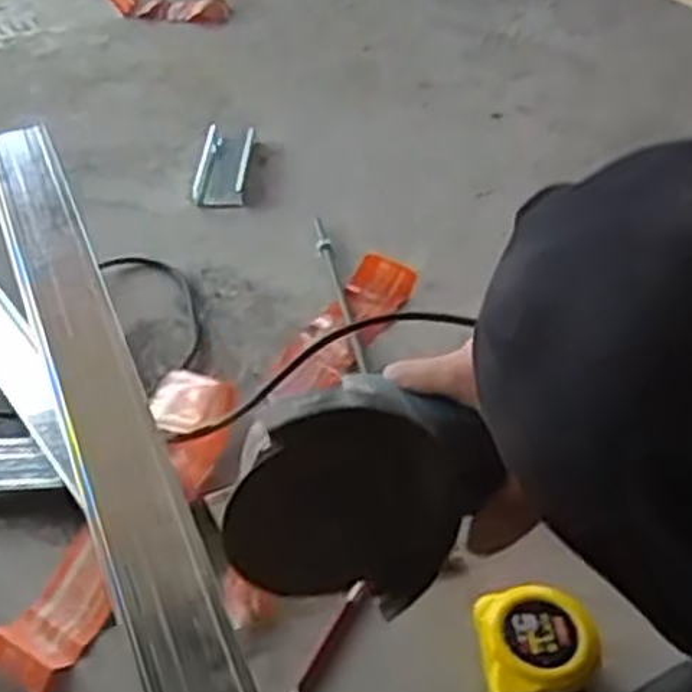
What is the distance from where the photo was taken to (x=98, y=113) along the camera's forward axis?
1039mm

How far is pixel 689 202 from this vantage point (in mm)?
251

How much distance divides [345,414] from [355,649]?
265 millimetres

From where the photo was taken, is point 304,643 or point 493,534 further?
point 304,643

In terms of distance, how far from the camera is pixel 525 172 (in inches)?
37.66

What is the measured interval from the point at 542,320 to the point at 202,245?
0.636m

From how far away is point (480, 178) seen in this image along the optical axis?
37.50 inches

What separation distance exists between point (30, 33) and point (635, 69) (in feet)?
2.414

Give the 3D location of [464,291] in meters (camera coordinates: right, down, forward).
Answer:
(0.099, -0.048, 0.826)

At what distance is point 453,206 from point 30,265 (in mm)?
430

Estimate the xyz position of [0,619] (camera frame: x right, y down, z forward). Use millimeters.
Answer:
(-225, 177, 614)

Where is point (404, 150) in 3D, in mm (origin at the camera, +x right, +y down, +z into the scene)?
(60, -205, 985)

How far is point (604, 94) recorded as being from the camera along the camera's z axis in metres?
1.036

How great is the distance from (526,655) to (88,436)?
1.018 feet

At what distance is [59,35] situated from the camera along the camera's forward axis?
1157 mm

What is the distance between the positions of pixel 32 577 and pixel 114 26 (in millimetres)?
788

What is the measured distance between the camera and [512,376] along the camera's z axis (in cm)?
27.8

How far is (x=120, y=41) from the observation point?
114.7 cm

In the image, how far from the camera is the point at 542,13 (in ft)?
3.876
